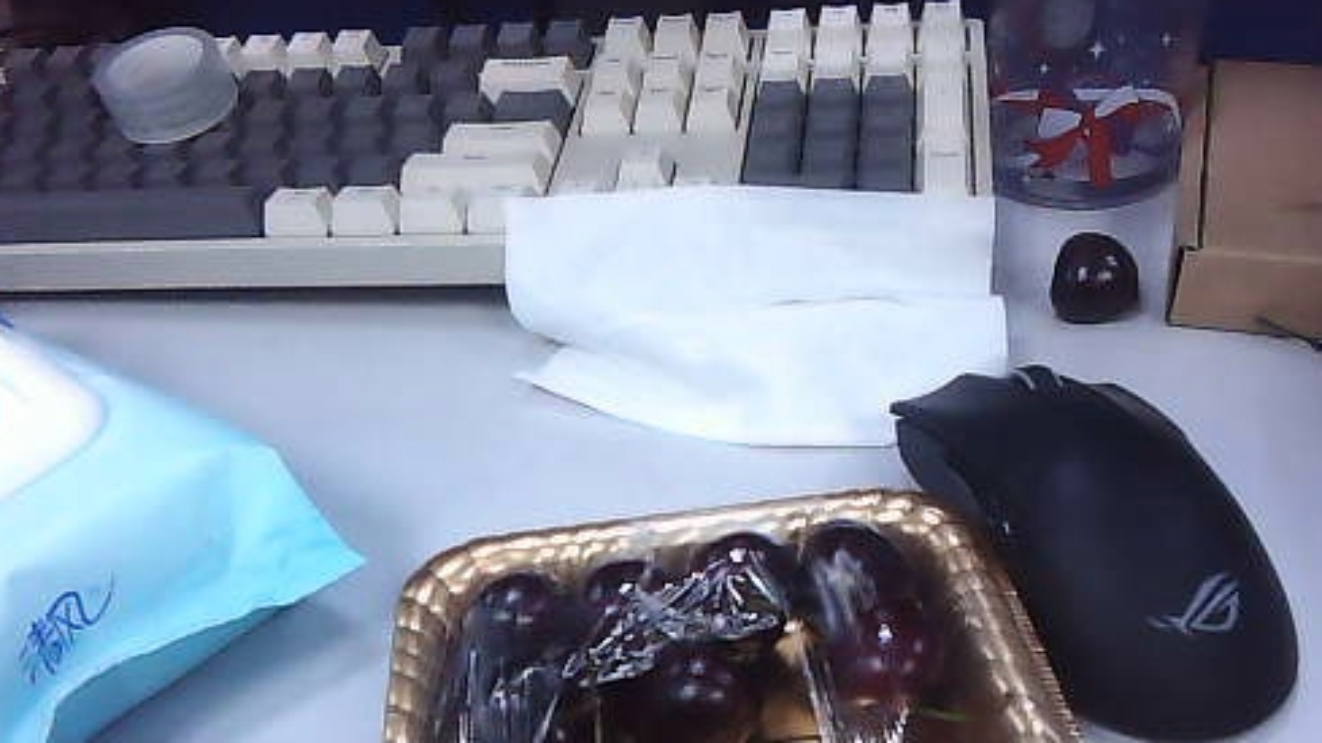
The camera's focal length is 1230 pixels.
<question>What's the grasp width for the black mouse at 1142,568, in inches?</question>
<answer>2.1in</answer>
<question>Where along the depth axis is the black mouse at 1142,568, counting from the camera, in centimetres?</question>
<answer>26.2cm</answer>
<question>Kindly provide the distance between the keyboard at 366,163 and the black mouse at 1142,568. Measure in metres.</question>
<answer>0.307m</answer>
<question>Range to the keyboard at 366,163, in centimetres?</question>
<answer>43.2cm</answer>
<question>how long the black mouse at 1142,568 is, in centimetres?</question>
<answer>10.3cm</answer>
